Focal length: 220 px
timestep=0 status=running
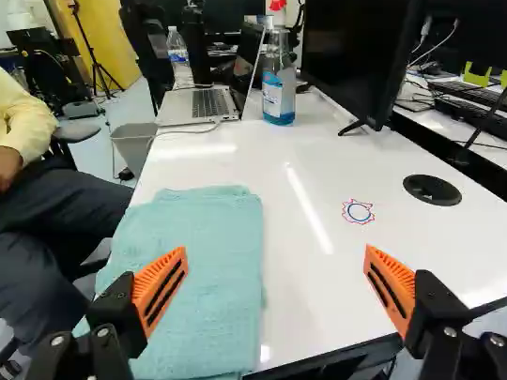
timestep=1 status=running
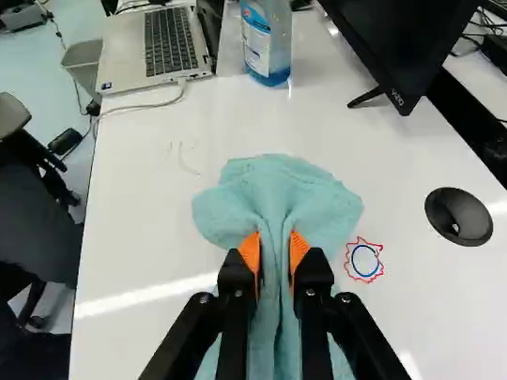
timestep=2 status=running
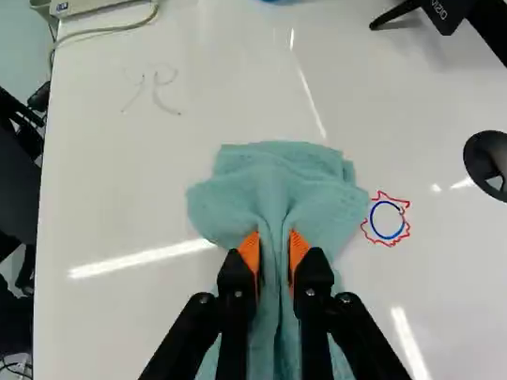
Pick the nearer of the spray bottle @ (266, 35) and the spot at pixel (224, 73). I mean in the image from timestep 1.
the spray bottle @ (266, 35)
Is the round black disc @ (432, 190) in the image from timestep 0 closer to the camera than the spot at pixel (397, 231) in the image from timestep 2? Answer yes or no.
no
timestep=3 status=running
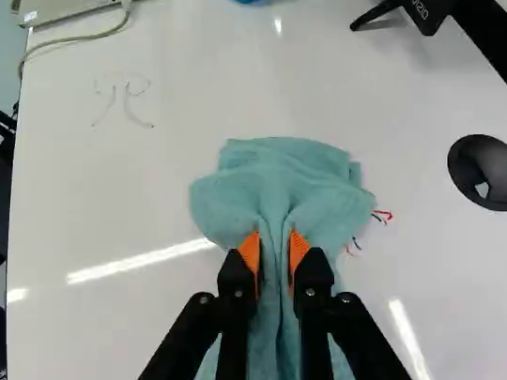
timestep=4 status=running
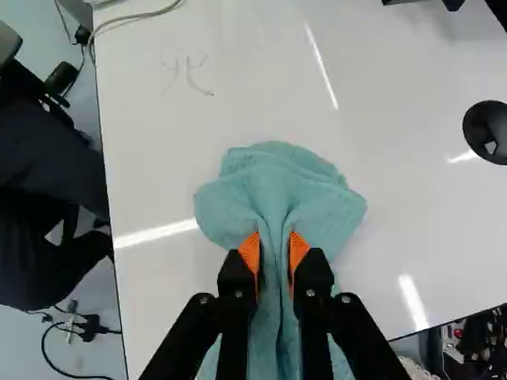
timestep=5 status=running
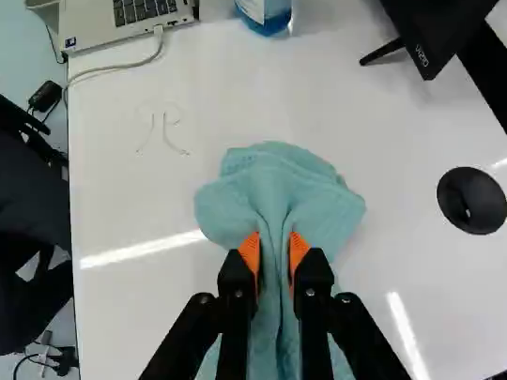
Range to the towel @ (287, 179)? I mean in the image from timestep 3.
213 millimetres
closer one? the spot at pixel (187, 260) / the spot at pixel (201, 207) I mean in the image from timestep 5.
the spot at pixel (201, 207)
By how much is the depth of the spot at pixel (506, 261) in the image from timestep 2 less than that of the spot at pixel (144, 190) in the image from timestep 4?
110 millimetres
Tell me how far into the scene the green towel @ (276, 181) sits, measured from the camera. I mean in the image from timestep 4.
200 millimetres
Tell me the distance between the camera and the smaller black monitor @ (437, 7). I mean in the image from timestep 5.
237 millimetres
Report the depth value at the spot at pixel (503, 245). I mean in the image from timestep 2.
196 millimetres
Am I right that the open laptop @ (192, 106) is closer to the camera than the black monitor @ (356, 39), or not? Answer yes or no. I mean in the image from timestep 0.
no
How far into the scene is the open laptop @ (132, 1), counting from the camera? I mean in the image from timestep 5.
404 millimetres
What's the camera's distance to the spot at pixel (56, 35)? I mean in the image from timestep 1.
2247 millimetres
